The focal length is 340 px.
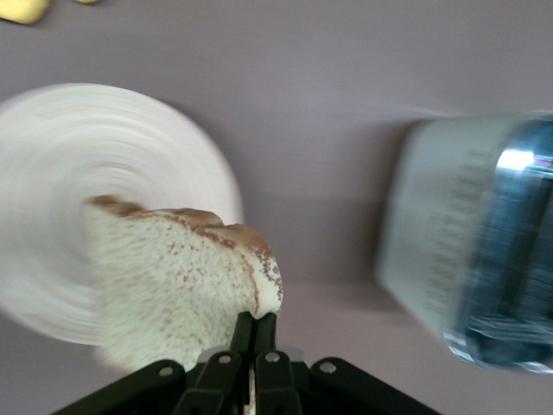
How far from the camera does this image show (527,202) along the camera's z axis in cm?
30.0

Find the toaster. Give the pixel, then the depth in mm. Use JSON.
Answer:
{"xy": [467, 251], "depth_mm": 301}

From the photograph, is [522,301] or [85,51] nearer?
[522,301]

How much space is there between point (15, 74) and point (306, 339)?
19.32 inches

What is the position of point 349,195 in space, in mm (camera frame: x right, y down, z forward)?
(97, -18, 456)

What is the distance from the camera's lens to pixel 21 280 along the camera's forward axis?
0.403 m

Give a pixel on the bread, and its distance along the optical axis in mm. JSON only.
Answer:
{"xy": [174, 277], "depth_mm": 162}

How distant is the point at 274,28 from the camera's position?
39.4 cm

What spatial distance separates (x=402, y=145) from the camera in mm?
451

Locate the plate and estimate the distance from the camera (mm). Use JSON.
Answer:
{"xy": [79, 156], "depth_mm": 374}

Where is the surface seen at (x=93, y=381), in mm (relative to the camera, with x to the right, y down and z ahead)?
(-252, 236, 452)

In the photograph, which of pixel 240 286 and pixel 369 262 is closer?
pixel 240 286

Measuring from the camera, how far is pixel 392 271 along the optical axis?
413 mm

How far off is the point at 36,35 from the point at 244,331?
40.7 cm

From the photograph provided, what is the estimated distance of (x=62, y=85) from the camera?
1.222 ft

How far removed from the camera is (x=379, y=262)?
1.481 ft

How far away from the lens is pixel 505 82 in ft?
1.503

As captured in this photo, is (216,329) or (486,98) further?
(486,98)

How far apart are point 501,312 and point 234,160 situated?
0.331 metres

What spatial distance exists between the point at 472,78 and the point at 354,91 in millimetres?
168
